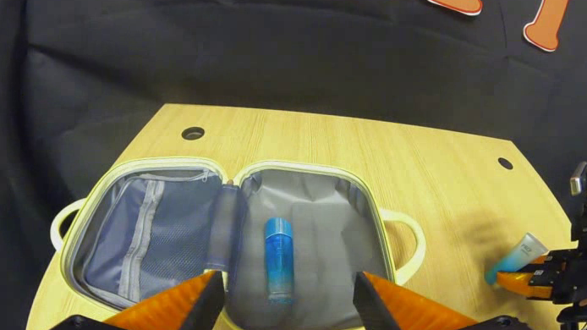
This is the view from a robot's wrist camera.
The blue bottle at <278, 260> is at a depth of 14.3 inches.
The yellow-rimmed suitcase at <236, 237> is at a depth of 14.1 inches.
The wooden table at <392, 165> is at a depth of 23.2 inches.
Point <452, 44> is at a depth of 18.7 inches.
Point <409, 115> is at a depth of 26.5 inches.
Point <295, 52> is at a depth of 22.0 inches.
